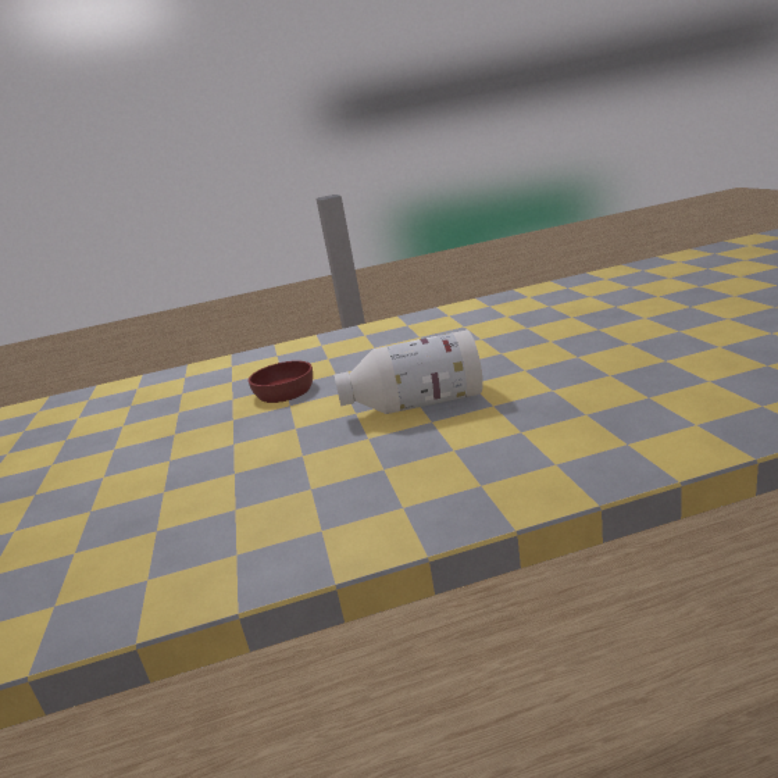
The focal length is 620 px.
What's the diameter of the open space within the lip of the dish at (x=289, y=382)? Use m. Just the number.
0.065

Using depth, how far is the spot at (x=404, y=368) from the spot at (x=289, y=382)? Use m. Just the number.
0.148

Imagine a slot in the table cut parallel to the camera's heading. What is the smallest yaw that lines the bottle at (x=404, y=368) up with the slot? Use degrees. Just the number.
85

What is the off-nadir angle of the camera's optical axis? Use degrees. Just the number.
67

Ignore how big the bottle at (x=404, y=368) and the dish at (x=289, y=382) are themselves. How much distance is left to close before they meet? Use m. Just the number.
0.072

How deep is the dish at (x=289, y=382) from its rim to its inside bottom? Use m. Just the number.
0.018

